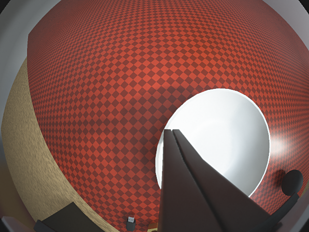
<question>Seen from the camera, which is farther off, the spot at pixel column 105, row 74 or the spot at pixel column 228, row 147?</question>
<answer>the spot at pixel column 105, row 74</answer>
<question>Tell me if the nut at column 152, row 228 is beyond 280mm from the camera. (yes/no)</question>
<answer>no</answer>
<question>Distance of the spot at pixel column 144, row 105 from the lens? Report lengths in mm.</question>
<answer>roughly 152mm</answer>
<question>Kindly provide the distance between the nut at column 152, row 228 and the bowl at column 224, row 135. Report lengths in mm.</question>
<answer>roughly 172mm</answer>
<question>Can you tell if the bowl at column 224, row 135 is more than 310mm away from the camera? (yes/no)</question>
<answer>no</answer>
